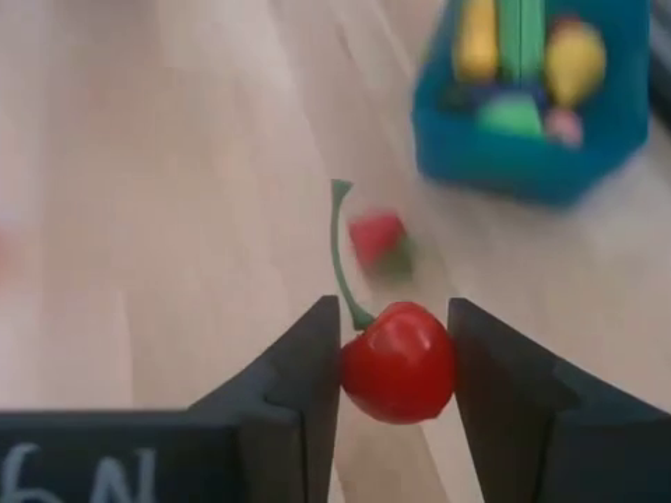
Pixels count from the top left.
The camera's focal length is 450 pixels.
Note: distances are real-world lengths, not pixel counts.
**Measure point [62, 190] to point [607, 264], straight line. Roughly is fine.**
36cm

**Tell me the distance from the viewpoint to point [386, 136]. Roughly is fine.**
33cm

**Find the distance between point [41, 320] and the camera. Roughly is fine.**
28cm

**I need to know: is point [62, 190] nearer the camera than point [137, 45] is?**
yes

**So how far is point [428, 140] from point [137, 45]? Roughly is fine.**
27cm

